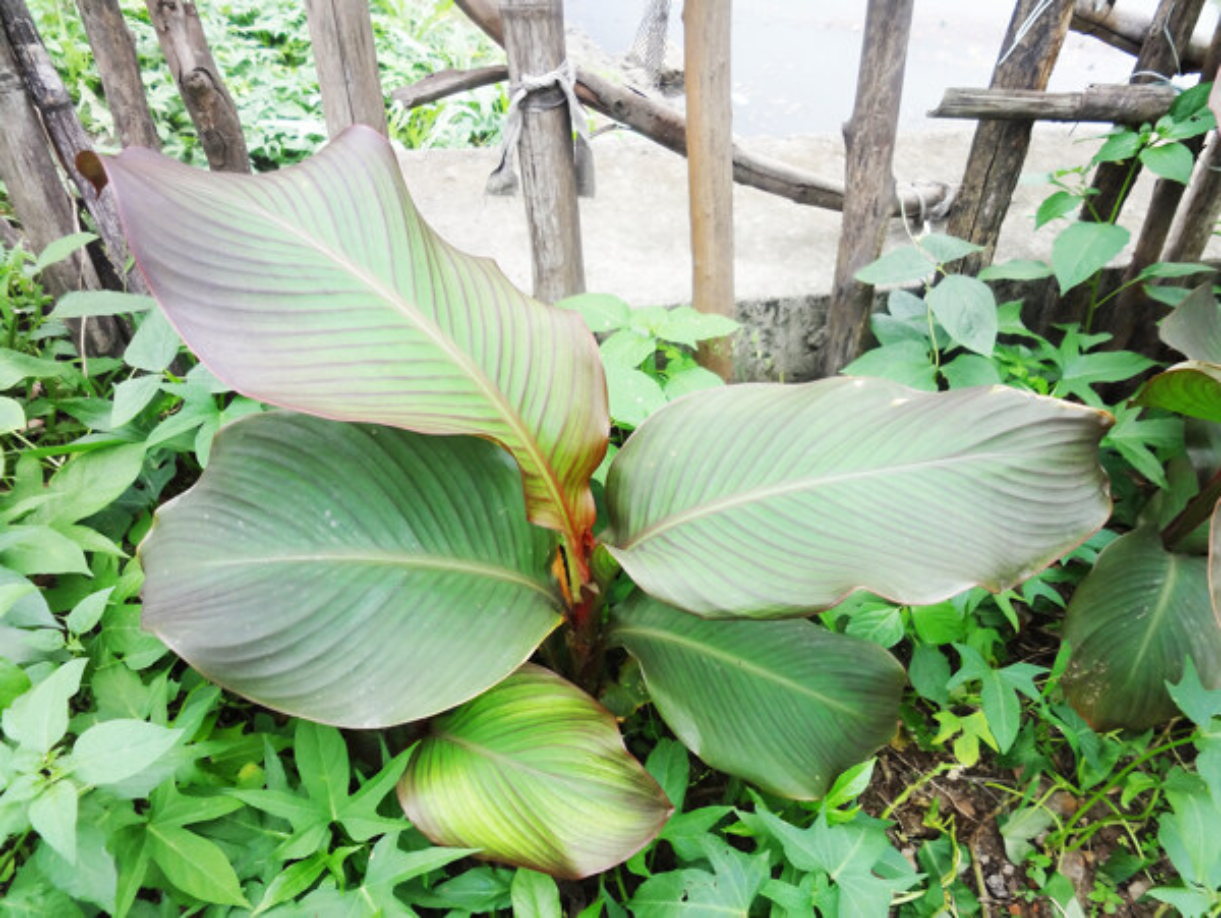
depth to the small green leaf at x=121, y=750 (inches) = 26.0
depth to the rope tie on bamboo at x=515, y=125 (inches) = 42.1
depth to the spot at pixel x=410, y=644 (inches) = 30.8
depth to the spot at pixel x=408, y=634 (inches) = 30.9
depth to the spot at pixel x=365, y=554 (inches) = 31.3
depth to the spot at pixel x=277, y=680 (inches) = 29.5
